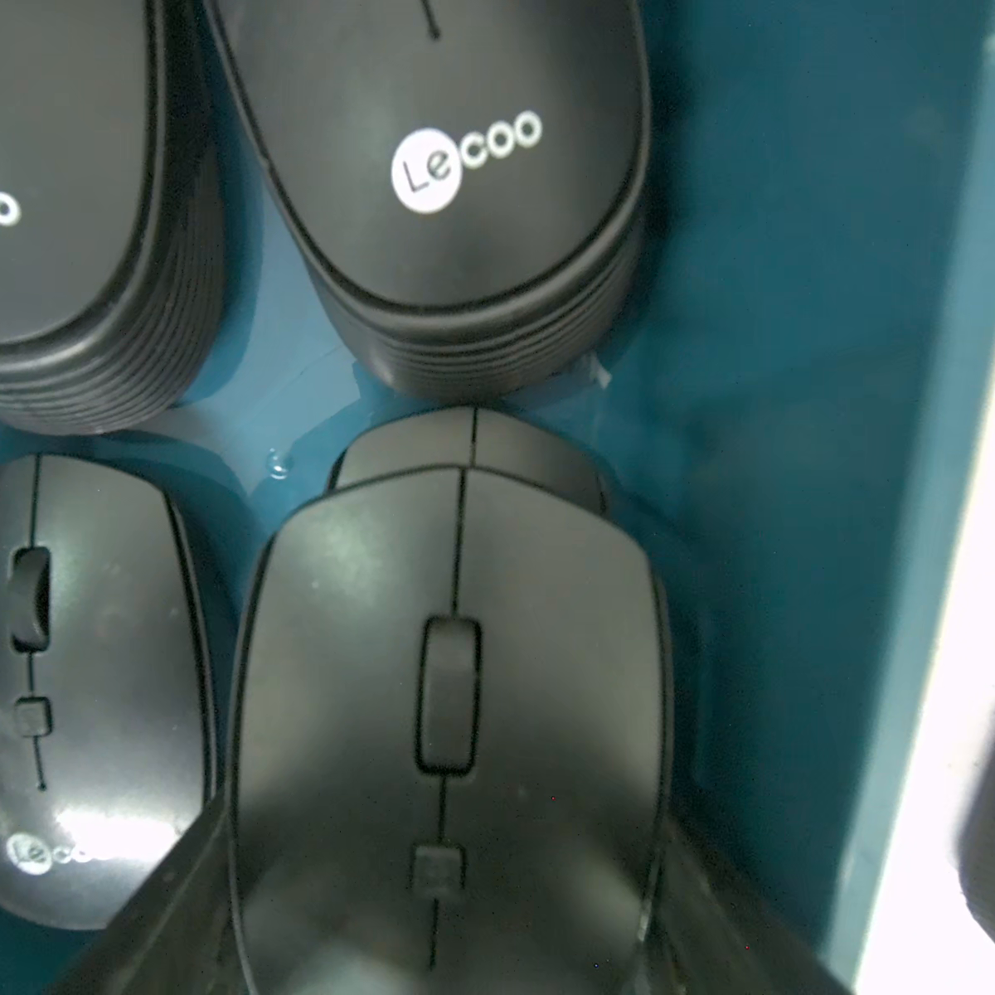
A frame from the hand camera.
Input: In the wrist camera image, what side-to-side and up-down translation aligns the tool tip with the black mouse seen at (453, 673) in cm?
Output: 0.2 right, 3.8 up
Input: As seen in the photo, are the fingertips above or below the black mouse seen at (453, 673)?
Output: below
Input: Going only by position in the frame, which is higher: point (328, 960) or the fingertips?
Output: the fingertips
